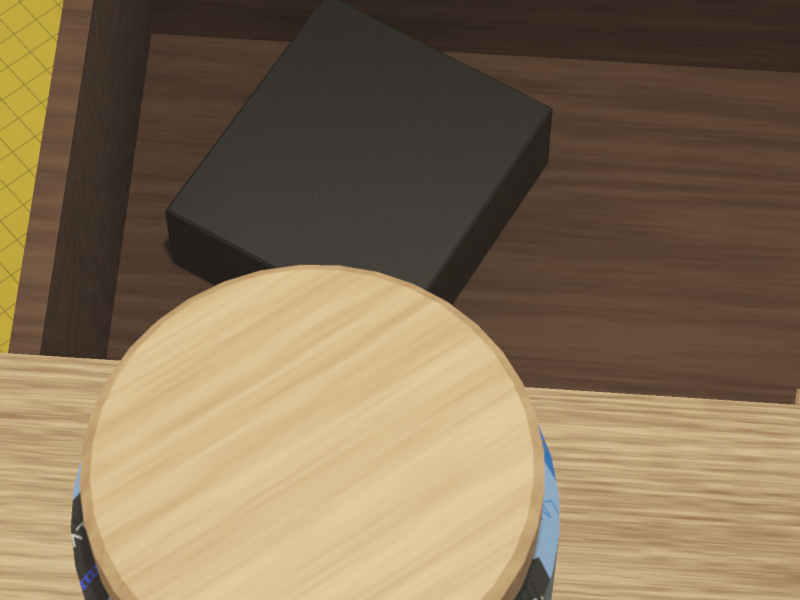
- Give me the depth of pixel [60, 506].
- About 24.9 inches.
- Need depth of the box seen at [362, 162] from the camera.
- Maybe 31.5 inches.
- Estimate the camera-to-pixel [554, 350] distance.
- 31.8 inches, roughly.
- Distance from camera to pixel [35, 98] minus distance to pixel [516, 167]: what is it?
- Around 8.9 inches, I think.
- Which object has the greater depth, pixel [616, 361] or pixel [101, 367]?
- Pixel [616, 361] is farther.
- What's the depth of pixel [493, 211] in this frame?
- About 31.7 inches.
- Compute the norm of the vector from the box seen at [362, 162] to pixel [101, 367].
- approx 6.7 inches
